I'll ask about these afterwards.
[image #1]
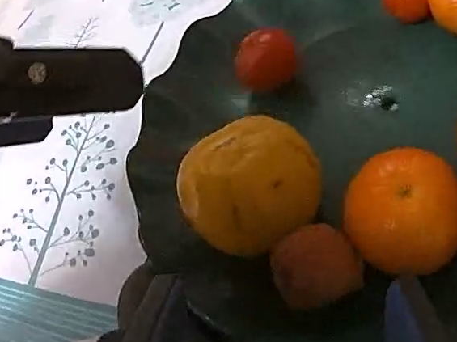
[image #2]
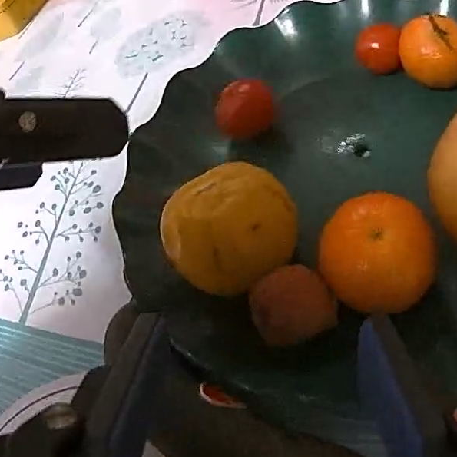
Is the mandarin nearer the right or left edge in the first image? right
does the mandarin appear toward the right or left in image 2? right
